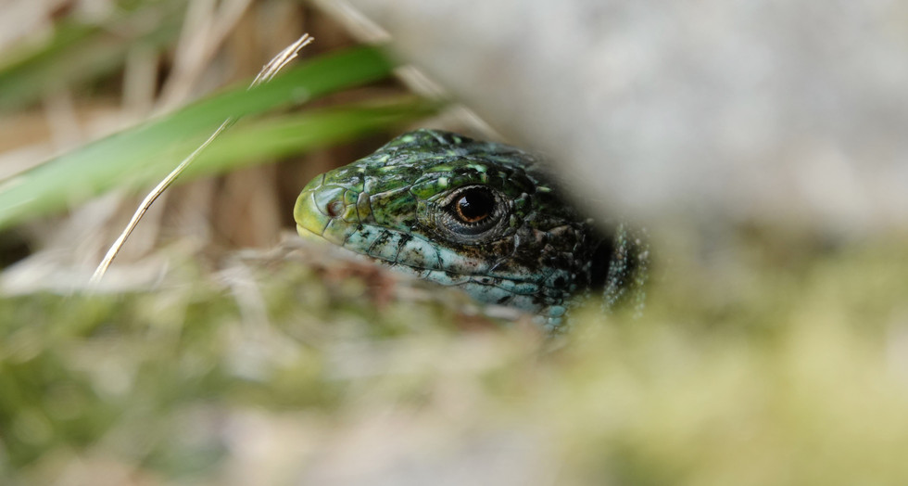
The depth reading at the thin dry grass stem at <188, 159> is 91 millimeters.
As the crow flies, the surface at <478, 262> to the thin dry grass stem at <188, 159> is 27 millimeters.
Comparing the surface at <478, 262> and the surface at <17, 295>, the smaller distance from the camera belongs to the surface at <478, 262>.
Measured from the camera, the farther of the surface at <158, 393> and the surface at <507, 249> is the surface at <158, 393>.
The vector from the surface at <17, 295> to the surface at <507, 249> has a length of 63 millimeters.
